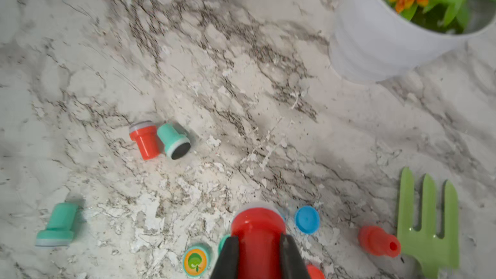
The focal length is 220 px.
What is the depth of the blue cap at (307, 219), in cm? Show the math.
Physical size ≈ 2.6 cm
Opposite edges: (298, 229), (316, 211)
Apparent size = √((316 − 298)² + (229 − 211)²) = 25 px
Depth = focal length × physical size / apparent size = 220 × 2.6 / 25 = 22.9 cm
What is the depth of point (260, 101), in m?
0.267
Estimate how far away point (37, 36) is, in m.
0.265
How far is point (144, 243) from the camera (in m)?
0.218
